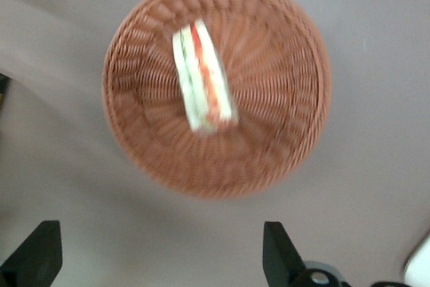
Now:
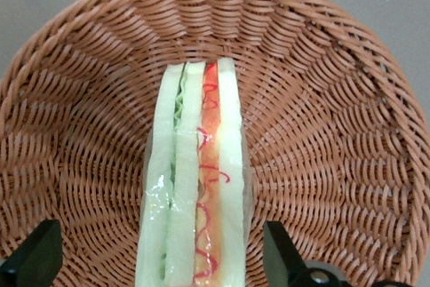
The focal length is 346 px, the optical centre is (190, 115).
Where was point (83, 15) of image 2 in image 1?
[127, 28]
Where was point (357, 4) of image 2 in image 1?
out of view
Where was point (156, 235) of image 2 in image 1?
[191, 102]
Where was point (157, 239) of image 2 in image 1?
[192, 103]
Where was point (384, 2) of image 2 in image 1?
out of view
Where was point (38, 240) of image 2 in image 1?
on the gripper
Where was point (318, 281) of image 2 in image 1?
on the gripper
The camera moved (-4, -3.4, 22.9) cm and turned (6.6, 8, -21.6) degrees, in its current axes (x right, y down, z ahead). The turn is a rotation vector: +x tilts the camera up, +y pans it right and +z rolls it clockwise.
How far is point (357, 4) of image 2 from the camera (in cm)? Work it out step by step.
Match in image 1: out of view, so can't triangulate
Depth ≈ 25.4 cm
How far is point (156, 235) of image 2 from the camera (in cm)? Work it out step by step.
Match in image 1: (191, 102)
Lens distortion: small
Corrected for the turn = (191, 102) rotated by (-6.6, -8, 21.6) degrees = (141, 133)
Disparity in y = 133 − 235 = -102 px
Pixels from centre = 133 − 115 = 18 px
Depth = (focal length × move down − pixels from centre × move ahead) ÷ disparity = (346 × (-3.4) − 18 × 22.9) ÷ (-102) = (-1176.4 − 412.2) ÷ (-102) = -1588.6 ÷ (-102) = 15.6 cm
